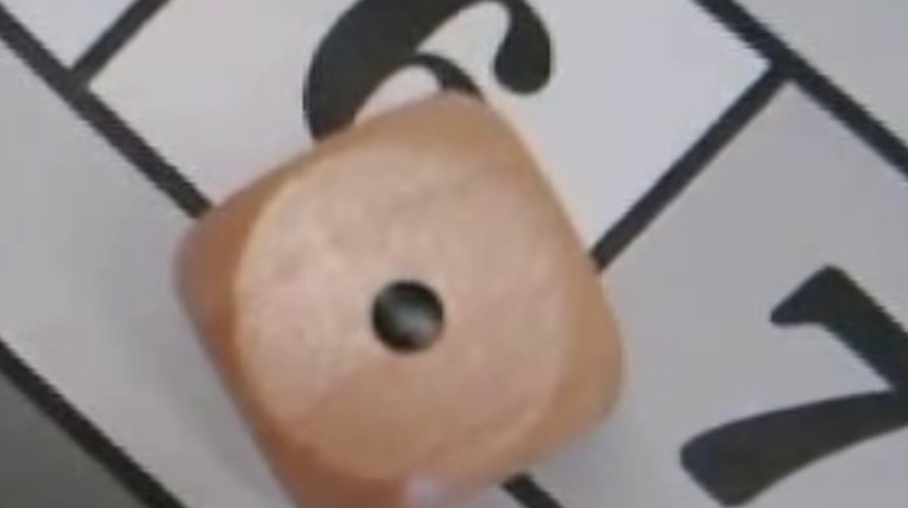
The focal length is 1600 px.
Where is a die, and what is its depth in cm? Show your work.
Pixel: (398, 314)
Edges: (239, 405), (572, 226)
Size in pixels = √((572 − 239)² + (405 − 226)²) = 378 px
Physical size ≈ 2.8 cm
Depth = focal length × physical size ÷ size in pixels = 1600 × 2.8 ÷ 378 = 11.9 cm
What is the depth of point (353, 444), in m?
0.119
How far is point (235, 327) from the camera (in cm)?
12.0
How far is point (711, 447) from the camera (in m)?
0.147
